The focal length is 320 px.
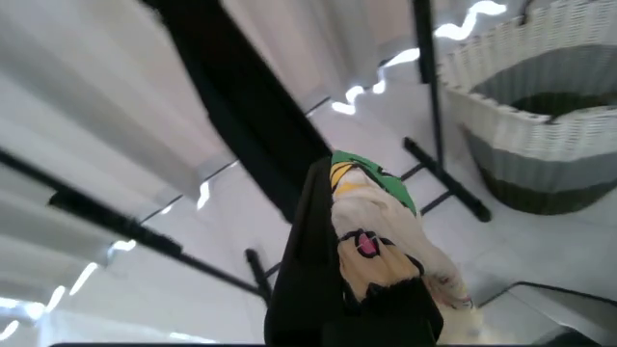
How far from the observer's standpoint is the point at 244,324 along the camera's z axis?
1.034 metres

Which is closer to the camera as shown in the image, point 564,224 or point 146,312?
point 564,224

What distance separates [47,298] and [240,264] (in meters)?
0.977

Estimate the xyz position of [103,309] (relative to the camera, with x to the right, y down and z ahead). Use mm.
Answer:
(-851, 567, 1295)

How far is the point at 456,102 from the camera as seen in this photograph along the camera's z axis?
0.709m

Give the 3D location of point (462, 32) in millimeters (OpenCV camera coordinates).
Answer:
(679, -623, 1347)

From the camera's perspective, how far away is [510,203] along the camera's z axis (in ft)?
2.907

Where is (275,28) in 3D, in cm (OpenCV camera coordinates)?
(-11.3, -53.2, 112.7)

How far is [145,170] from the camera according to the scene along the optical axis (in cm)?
119.2

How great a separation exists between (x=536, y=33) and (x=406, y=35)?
0.691 metres

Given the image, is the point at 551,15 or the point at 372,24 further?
the point at 372,24

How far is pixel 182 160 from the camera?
135.8 cm

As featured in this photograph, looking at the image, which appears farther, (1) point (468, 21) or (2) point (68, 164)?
(1) point (468, 21)

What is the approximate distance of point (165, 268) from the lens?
129.3cm

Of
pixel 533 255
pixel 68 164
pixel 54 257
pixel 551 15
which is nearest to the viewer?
pixel 551 15

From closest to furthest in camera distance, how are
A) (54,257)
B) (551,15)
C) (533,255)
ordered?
1. (551,15)
2. (533,255)
3. (54,257)

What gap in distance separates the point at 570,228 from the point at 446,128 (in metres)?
0.474

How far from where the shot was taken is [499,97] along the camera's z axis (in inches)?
34.12

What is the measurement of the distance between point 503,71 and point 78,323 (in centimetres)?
180.0

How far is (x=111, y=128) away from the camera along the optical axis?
108.6 cm

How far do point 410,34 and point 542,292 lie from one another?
112.2cm

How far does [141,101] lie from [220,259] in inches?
25.75

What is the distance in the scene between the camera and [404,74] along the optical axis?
1.353 m
